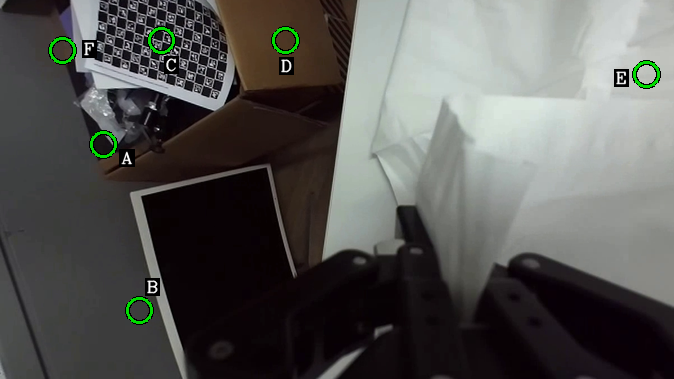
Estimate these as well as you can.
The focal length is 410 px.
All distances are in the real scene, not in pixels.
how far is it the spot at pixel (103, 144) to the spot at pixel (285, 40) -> around 21.4 inches
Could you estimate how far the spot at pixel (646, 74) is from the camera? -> around 8.7 inches
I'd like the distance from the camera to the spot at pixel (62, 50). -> around 40.8 inches
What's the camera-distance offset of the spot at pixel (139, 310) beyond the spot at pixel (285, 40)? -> around 9.7 inches
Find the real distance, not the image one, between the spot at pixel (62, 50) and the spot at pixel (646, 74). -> around 47.8 inches
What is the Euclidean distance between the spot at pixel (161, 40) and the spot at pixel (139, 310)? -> around 26.3 inches
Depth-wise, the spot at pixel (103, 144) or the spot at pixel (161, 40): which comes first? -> the spot at pixel (161, 40)
